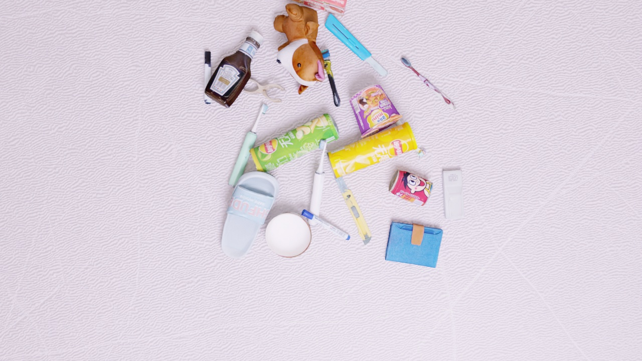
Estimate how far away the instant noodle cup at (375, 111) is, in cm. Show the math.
Opposite edges: (361, 136), (401, 115)
Actual size across the line of sight ~ 11.0 cm
Size in pixels = sqrt((401 - 361)**2 + (136 - 115)**2) = 45 px
Focal length ~ 460 px
Distance = focal length * actual size / size in pixels = 460 * 11.0 / 45 = 112.4 cm
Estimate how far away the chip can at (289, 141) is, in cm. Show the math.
Opposite edges: (254, 163), (335, 124)
Actual size across the line of sight ~ 22.1 cm
Size in pixels = sqrt((335 - 254)**2 + (163 - 124)**2) = 90 px
Distance = focal length * actual size / size in pixels = 460 * 22.1 / 90 = 113.0 cm
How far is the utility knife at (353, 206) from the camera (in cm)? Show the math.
Opposite edges: (340, 177), (368, 242)
Actual size across the line of sight ~ 18.0 cm
Size in pixels = sqrt((368 - 340)**2 + (242 - 177)**2) = 71 px
Distance = focal length * actual size / size in pixels = 460 * 18.0 / 71 = 116.6 cm
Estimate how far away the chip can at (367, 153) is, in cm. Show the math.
Opposite edges: (331, 165), (414, 135)
Actual size across the line of sight ~ 21.6 cm
Size in pixels = sqrt((414 - 331)**2 + (165 - 135)**2) = 88 px
Distance = focal length * actual size / size in pixels = 460 * 21.6 / 88 = 112.9 cm
